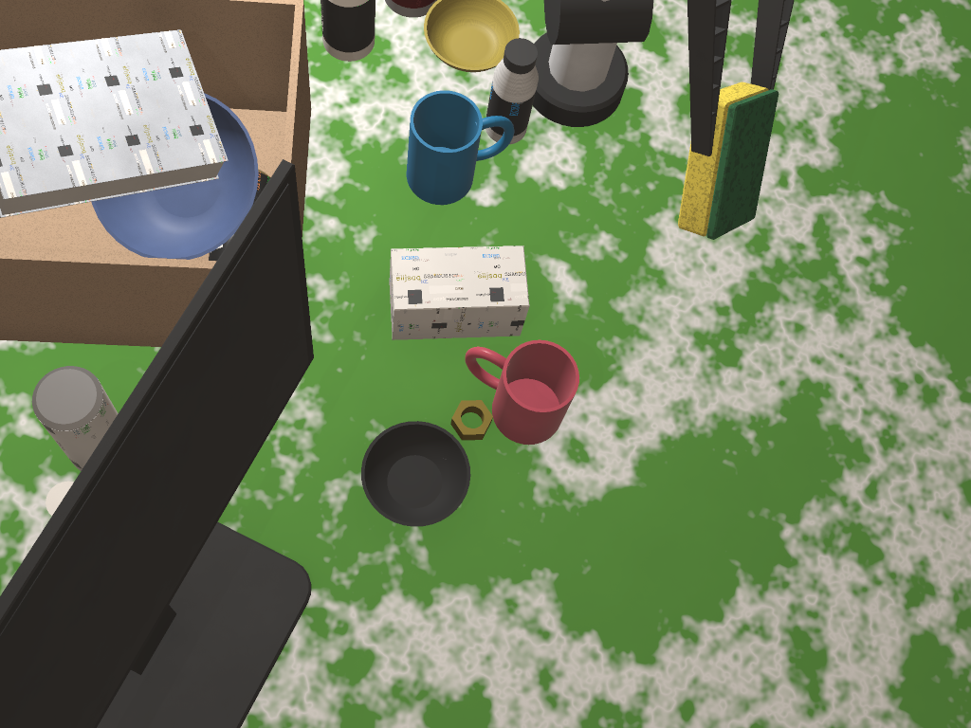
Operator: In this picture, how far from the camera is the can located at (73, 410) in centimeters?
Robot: 92 centimetres.
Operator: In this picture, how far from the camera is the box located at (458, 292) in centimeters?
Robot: 106 centimetres.
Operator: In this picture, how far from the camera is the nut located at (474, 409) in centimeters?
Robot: 108 centimetres.
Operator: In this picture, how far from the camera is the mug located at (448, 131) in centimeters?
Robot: 116 centimetres.
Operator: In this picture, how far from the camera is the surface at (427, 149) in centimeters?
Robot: 108 centimetres.
